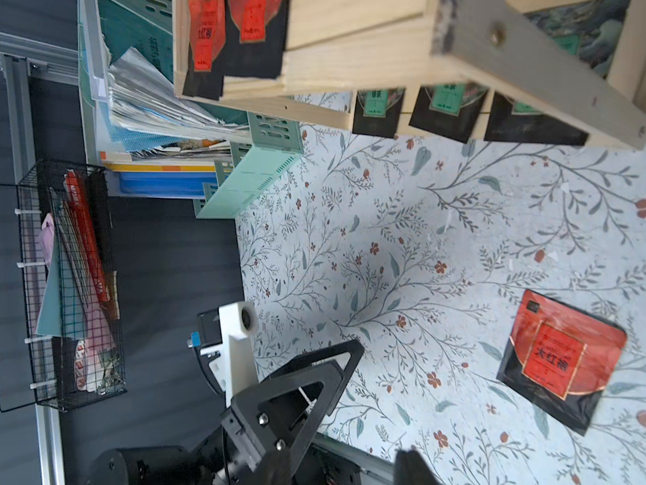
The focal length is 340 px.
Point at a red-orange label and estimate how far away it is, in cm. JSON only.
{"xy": [554, 351], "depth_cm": 28.8}
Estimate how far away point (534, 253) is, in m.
0.300
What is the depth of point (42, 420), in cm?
58.8
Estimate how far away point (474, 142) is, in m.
0.335
